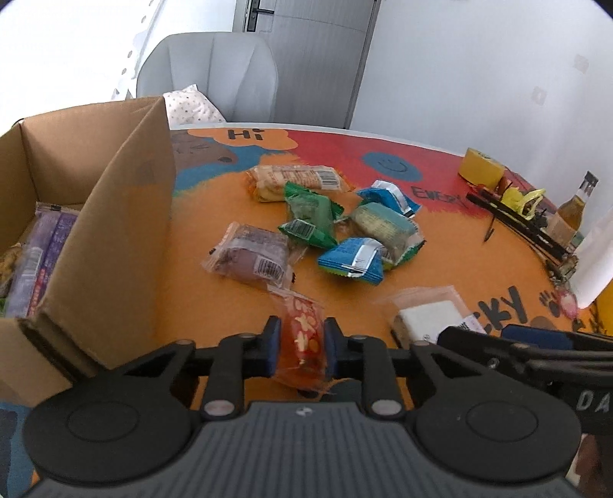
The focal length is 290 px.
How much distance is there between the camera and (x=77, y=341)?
0.060 m

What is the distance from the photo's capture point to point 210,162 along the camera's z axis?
1.019 ft

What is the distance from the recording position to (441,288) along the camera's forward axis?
22.0cm

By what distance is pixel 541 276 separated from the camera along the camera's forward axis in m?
0.266

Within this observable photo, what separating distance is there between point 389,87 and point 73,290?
66.28 inches

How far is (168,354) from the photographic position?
0.274 ft

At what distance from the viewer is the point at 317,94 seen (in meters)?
1.704

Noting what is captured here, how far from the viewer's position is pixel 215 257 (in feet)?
0.617

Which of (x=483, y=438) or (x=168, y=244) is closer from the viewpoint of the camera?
(x=483, y=438)

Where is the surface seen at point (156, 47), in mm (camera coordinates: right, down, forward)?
(-483, -691, 658)

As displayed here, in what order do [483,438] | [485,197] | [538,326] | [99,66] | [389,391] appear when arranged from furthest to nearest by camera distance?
[99,66] → [485,197] → [538,326] → [389,391] → [483,438]

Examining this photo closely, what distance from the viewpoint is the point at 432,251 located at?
258 mm

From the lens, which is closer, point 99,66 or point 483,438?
point 483,438

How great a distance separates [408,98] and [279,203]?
130.7cm

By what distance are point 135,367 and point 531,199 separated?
0.507 meters

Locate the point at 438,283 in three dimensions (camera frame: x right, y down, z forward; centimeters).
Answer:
(11.7, 2.3, 22.6)

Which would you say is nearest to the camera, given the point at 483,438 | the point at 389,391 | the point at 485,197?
the point at 483,438

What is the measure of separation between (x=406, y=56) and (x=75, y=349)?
1.629 m

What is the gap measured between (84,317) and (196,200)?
204 mm

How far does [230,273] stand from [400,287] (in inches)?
5.07

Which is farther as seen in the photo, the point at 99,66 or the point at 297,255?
the point at 99,66

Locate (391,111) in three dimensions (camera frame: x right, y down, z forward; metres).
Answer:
(0.485, -0.795, 1.360)

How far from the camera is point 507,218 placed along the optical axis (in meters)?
0.326
